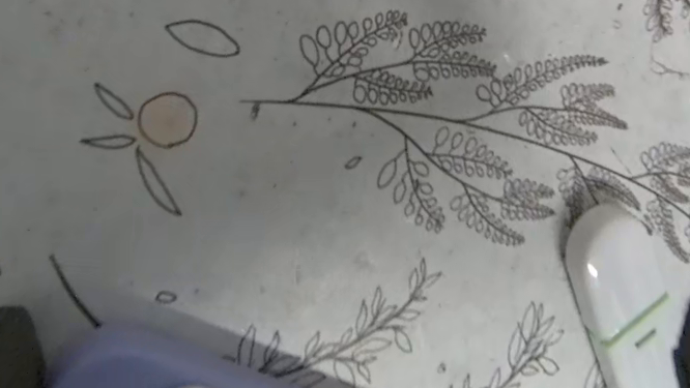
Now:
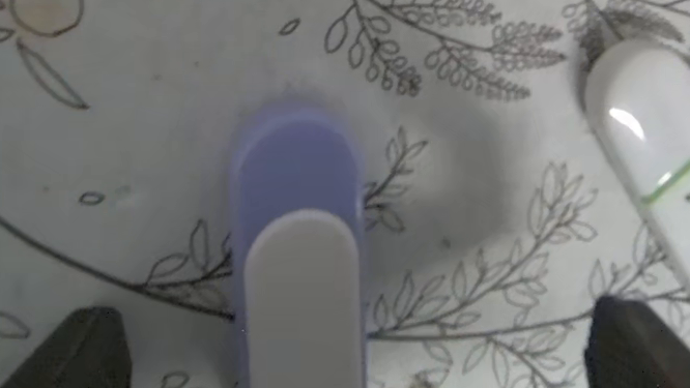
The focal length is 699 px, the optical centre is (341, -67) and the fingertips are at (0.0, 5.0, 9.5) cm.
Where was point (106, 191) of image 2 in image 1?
[179, 292]
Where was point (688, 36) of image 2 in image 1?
[644, 206]
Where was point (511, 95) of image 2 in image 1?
[510, 241]
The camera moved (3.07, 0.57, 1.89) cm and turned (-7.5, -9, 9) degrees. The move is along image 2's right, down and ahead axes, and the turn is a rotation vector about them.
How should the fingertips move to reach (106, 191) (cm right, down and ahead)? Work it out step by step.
Same point in image 1: (179, 292)
Lens distortion: small
With the camera's turn undone = (179, 292) rotated by (7.5, 9, -9) degrees = (344, 189)
Parallax in x = 344 - 106 = 238 px
Pixels from centre = 344 - 341 = 3 px
Depth = (focal length · move right - pixels from centre · move ahead) / parallax = (699 · 3.07 - 3 · 1.89) / 238 = (2145.93 - 5.67) / 238 = 2140.26 / 238 = 9.0 cm
Right of the camera ≈ -3.0 cm
Down from the camera ≈ 3.1 cm
Offset = (right, down, depth) - fingertips = (-3.0, 3.1, 9.0) - (0.0, 5.0, 9.5) = (-3.0, -1.9, -0.5) cm
Is that point where the fingertips would close? no
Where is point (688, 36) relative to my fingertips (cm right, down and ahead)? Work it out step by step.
Same point in image 1: (644, 206)
Lens distortion: small
With the camera's turn undone = (644, 206) rotated by (7.5, 9, -9) degrees = (805, 63)
Parallax in x = 805 - 688 = 117 px
Pixels from centre = 805 - 341 = 464 px
Depth = (focal length · move right - pixels from centre · move ahead) / parallax = (699 · 3.07 - 464 · 1.89) / 117 = (2145.93 - 876.96) / 117 = 1268.97 / 117 = 10.8 cm
Right of the camera = (x - centre x) · depth / focal length = (688 - 341) · 10.8 / 699 = 5.4 cm
Down from the camera = (y - centre y) · depth / focal length = (36 - (-67)) · 10.8 / 699 = 1.6 cm
Offset = (right, down, depth) - fingertips = (5.4, 1.6, 10.8) - (0.0, 5.0, 9.5) = (5.4, -3.4, 1.3) cm
Is that point where the fingertips would close? no
